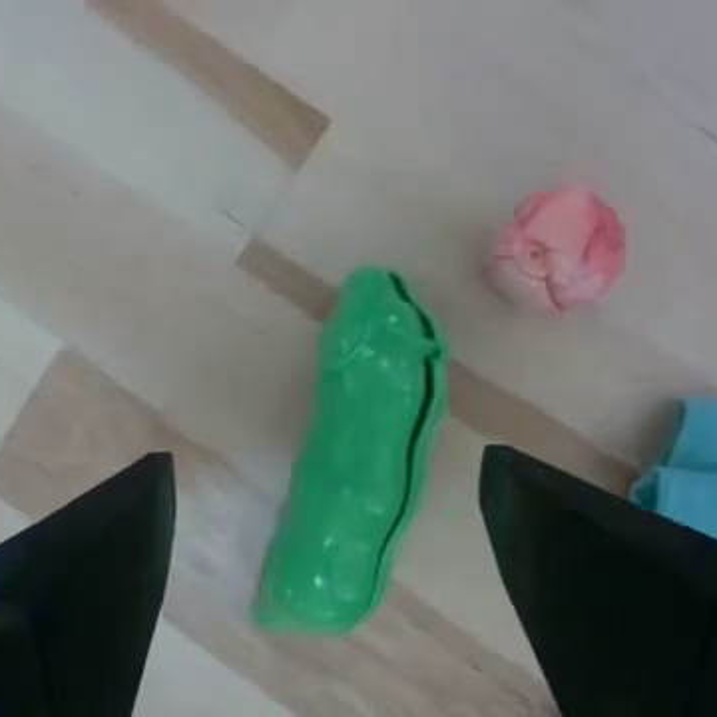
<question>Which way across the photo must the pink ball located at (556, 245) be dragged so that it reaches the green pea pod located at (355, 457)? Answer right or left. Return JSON.</question>
<answer>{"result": "left"}</answer>
<question>If the fingers spread to 10 mm, is the pink ball located at (556, 245) too wide for them? Return JSON.</question>
<answer>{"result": true}</answer>
<question>Using the green pea pod located at (355, 457) as the origin, is the pink ball located at (556, 245) up or down along the image's vertical axis? Return JSON.</question>
<answer>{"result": "up"}</answer>
